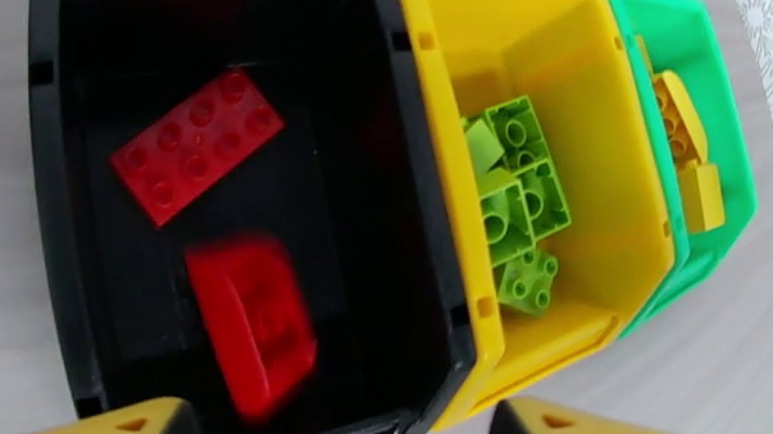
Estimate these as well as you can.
Would you advise leaving a bigger empty area for the red lego located at (194,146) than for the black open-top rectangular plastic bin located at (130,35) on a desk?
=> No
Answer false or true: the black open-top rectangular plastic bin located at (130,35) would be the shorter one if set beside the red lego located at (194,146).
=> False
